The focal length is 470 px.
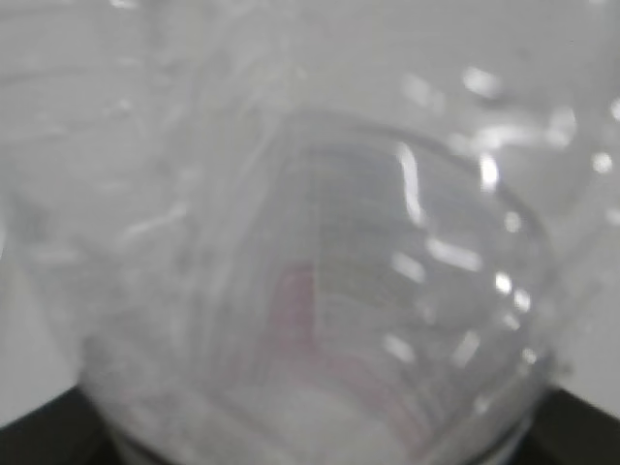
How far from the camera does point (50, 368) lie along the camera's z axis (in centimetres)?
35.9

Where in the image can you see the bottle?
[320,291]

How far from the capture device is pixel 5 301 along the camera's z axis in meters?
0.372
